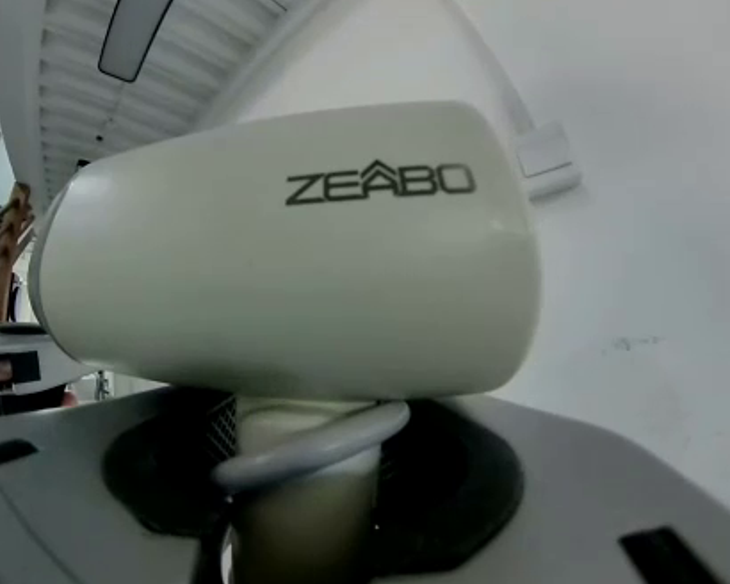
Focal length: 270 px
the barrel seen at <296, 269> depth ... 55mm
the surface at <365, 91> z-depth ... 542mm
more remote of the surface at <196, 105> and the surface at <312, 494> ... The surface at <196, 105>
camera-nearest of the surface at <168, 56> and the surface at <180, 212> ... The surface at <180, 212>
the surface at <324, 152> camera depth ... 59mm
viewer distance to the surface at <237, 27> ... 868mm
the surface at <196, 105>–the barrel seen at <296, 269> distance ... 2082mm
